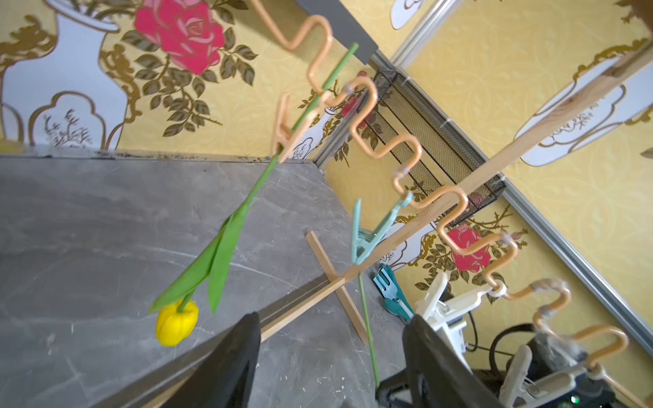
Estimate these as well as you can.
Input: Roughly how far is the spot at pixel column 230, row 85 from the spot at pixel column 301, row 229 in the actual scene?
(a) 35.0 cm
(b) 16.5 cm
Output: a
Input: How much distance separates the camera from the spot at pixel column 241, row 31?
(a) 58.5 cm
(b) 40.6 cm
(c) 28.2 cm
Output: b
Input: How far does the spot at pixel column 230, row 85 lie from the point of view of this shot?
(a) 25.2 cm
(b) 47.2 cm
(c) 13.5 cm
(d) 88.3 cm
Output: b
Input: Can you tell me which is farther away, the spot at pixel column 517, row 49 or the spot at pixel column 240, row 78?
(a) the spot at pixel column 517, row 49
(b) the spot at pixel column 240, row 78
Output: a
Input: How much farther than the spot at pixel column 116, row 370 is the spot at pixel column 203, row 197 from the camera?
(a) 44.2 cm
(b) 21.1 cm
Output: b
